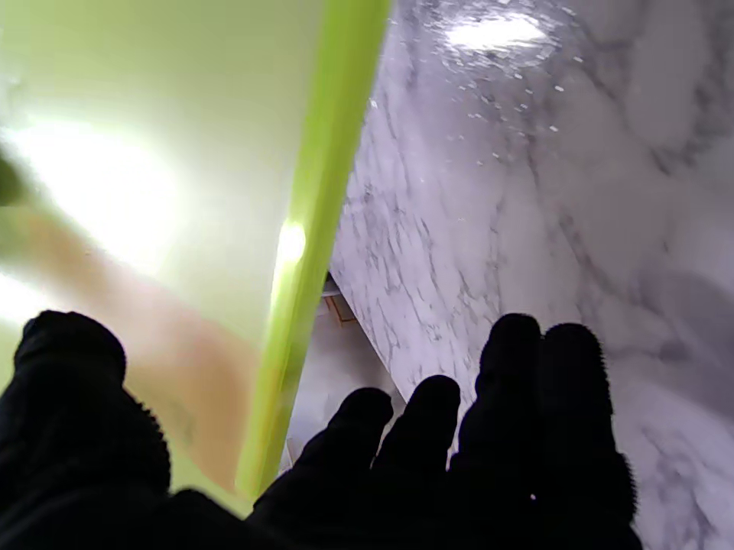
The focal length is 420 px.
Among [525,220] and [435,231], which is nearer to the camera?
[525,220]

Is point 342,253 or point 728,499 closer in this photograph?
point 728,499

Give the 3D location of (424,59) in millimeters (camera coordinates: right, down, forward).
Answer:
(39, -147, 292)

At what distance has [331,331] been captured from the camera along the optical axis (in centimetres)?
81.9

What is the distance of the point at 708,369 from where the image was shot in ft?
0.494

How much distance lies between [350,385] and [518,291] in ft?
1.743

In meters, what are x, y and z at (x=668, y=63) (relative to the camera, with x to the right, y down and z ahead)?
(0.099, -0.069, 0.140)

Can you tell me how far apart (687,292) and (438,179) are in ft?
0.630

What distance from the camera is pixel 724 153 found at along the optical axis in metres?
0.130

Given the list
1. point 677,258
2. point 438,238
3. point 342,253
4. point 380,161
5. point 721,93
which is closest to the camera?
point 721,93

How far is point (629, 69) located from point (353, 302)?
2.059 ft

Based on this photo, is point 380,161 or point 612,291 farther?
point 380,161

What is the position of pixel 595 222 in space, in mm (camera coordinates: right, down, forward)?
(100, -23, 185)

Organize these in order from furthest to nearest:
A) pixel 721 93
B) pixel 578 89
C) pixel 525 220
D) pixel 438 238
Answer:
pixel 438 238 → pixel 525 220 → pixel 578 89 → pixel 721 93

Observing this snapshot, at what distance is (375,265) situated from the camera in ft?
1.816

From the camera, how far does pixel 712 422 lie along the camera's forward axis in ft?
0.503

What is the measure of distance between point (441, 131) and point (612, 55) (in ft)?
0.472

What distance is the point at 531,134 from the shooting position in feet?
0.688

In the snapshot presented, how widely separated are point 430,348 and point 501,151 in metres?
0.244

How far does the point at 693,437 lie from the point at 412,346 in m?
0.336

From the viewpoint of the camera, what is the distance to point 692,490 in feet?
0.553

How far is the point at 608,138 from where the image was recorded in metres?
0.168

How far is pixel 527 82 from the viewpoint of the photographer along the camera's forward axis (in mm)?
204
